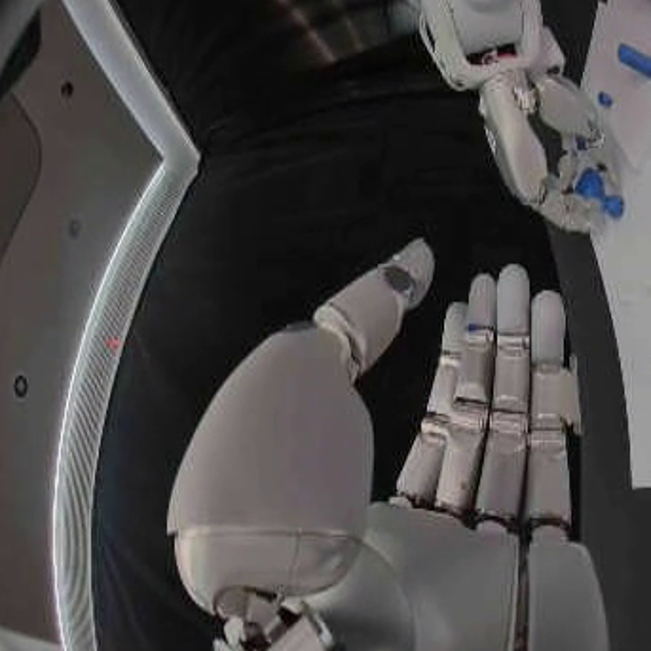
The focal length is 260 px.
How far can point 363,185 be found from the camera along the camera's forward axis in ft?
2.885

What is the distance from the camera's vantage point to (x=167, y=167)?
1.330m

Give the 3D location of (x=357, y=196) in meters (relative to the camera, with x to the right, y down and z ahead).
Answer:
(0.100, -0.358, 0.861)

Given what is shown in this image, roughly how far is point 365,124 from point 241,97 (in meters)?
0.786

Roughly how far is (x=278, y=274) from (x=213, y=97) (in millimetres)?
1209

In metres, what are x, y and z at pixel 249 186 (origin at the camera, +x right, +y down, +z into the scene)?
(-0.378, -0.529, 1.191)

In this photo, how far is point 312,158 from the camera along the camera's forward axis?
110.8cm

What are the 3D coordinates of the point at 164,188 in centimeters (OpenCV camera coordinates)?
(-92.5, -61.4, 128.4)

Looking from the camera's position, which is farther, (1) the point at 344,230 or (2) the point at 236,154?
(2) the point at 236,154

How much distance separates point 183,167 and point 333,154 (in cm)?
102.9

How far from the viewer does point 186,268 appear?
105.3cm

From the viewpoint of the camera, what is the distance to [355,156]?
0.987m

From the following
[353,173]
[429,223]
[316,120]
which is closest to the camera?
[429,223]

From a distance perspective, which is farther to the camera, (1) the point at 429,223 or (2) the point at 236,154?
(2) the point at 236,154

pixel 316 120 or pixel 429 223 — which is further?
pixel 316 120

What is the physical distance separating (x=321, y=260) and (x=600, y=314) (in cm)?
69.6

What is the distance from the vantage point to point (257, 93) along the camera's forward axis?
1293 millimetres

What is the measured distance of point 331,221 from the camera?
0.859m

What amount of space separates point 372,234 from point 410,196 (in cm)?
16.7

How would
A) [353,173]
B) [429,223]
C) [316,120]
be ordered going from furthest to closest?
[316,120] > [353,173] > [429,223]

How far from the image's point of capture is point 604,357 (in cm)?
19.4

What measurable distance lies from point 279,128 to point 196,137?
2.036 feet

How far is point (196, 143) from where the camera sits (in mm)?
1557
